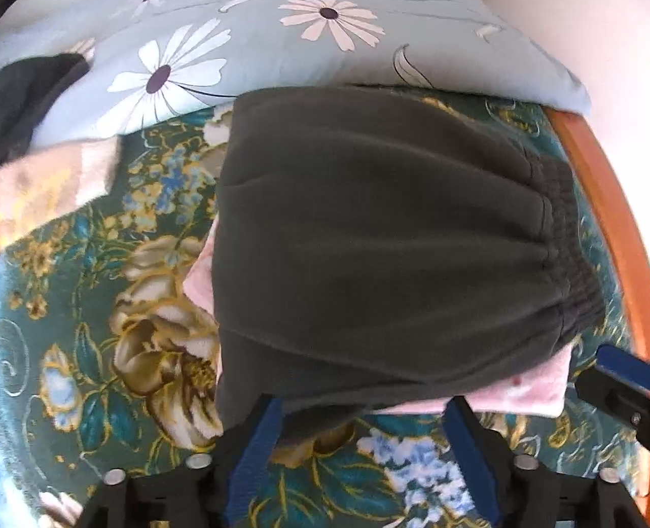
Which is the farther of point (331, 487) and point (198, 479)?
point (331, 487)

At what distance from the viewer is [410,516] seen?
0.176 metres

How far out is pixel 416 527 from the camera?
0.565 feet

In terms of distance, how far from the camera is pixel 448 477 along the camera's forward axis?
19.0cm

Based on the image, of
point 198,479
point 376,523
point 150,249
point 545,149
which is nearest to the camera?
point 198,479

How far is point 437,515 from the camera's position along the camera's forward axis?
0.177 metres

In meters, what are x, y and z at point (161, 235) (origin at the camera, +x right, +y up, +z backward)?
(-0.131, 0.027, -0.226)

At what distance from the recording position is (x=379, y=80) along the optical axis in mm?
314

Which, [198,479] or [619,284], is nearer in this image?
[198,479]

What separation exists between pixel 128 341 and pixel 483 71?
486 mm

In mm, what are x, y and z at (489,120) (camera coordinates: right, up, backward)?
(198, 190, -326)

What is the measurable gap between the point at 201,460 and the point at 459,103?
0.417 m

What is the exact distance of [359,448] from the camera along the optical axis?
0.634ft

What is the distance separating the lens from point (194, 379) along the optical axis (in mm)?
193

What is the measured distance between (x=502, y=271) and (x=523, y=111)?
369mm

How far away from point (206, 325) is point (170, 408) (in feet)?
0.215

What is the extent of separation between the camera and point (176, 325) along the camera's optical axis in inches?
7.94

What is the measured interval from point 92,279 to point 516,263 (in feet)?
0.973

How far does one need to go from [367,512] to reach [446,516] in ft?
0.232

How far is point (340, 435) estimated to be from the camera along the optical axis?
19.6 cm

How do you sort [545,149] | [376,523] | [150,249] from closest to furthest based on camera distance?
[376,523]
[150,249]
[545,149]

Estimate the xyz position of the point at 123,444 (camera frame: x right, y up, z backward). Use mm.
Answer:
(-155, -123, -166)

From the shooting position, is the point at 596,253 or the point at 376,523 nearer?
the point at 376,523
